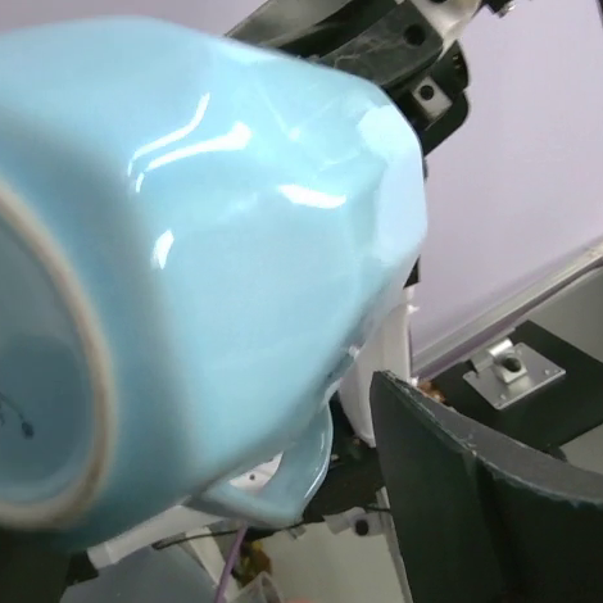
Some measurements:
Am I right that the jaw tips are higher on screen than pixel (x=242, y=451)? Yes.
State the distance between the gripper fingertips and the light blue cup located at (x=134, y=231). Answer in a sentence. Distance from the claw tips to the light blue cup located at (x=134, y=231) is estimated at 10.8 centimeters.
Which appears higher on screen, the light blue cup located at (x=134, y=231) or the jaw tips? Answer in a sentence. In the photo, the light blue cup located at (x=134, y=231) appears higher than the jaw tips.
